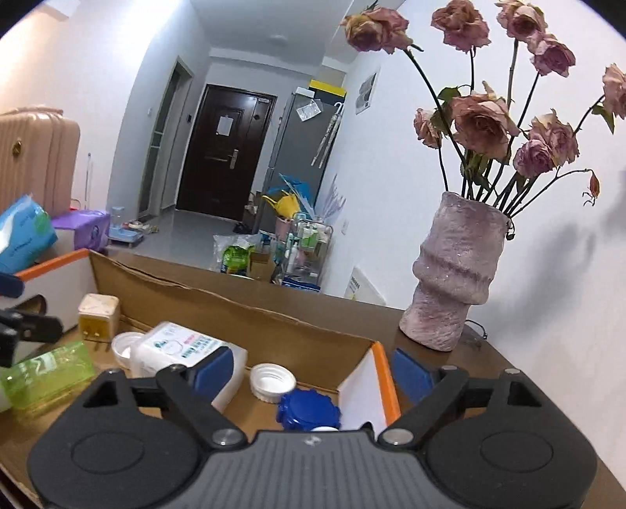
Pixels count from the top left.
Farther one, point column 218, row 149 or point column 362, row 143? point column 218, row 149
Give a pixel on a brown desk, and its distance along the optical axis in centimetres. column 490, row 361, 45cm
The blue cap near column 309, row 409 and point column 344, row 287: distance? (Unit: centimetres) Number only. 135
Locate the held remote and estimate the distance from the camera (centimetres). not found
